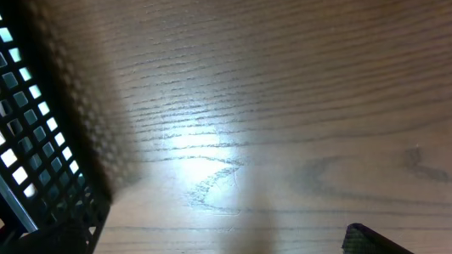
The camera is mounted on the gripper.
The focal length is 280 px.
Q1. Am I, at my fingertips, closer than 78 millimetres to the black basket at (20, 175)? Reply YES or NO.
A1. NO

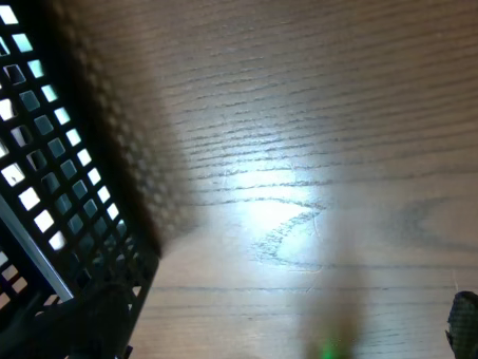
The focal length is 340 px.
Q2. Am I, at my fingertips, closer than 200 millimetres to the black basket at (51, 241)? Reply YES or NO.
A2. YES

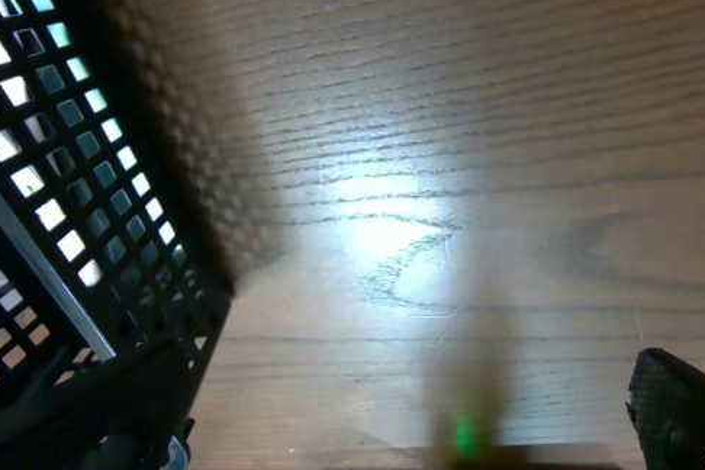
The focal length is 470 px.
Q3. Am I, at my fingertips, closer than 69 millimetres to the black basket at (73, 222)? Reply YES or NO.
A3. NO

